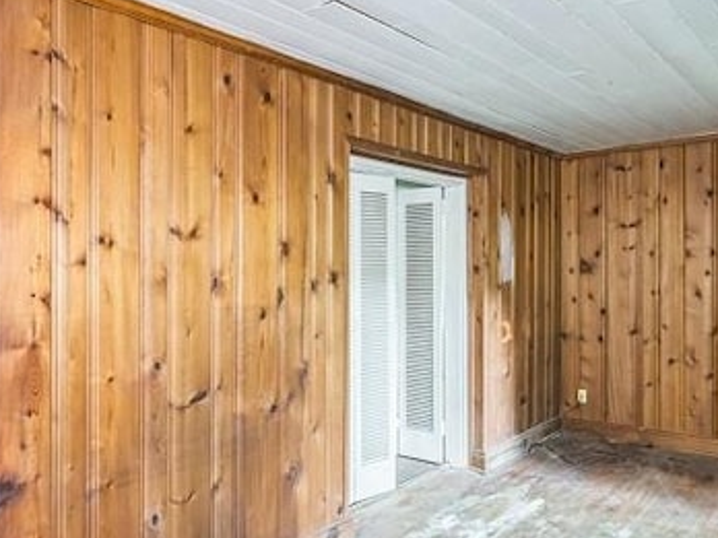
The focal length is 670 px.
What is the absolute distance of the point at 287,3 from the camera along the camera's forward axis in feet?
7.92

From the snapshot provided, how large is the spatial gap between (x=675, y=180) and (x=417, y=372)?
248 cm

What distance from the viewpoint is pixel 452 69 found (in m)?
3.31

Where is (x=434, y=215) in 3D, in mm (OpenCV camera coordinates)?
(518, -383, 4824)

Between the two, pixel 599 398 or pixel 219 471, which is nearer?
pixel 219 471

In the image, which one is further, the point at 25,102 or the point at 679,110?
the point at 679,110

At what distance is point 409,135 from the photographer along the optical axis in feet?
13.0

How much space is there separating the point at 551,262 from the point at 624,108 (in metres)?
1.76

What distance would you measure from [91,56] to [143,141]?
1.13ft

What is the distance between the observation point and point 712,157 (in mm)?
5224

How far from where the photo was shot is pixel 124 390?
2408 millimetres

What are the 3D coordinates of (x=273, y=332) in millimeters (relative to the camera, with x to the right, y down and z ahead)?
(-396, 289, 3052)

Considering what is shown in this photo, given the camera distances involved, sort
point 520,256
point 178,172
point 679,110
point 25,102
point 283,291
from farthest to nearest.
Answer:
1. point 520,256
2. point 679,110
3. point 283,291
4. point 178,172
5. point 25,102

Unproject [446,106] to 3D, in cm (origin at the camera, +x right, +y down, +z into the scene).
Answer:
(51, -98, 406)

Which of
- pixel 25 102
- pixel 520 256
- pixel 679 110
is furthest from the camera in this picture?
pixel 520 256

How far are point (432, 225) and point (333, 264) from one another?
1.58 m

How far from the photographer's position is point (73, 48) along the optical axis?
221 cm

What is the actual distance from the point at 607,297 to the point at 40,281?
4689mm

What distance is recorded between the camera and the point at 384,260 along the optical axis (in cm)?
427

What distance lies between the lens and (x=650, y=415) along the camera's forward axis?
5.52 m

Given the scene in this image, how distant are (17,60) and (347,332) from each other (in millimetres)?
2062

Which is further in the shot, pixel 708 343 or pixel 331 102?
pixel 708 343

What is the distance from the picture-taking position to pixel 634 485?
179 inches
